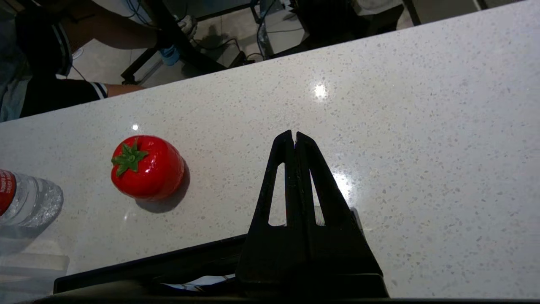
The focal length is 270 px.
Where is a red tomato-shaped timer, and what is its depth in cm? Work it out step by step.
Position in the image: (145, 167)
Endpoints: (146, 199), (150, 135)
Size in the image = sqrt((150 - 146)**2 + (199 - 135)**2) = 64 px
True size ~ 7.0 cm
Depth = focal length * true size / size in the image = 270 * 7.0 / 64 = 29.5 cm
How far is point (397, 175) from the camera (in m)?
0.286
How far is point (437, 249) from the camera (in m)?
0.256
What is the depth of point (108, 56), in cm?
168.6
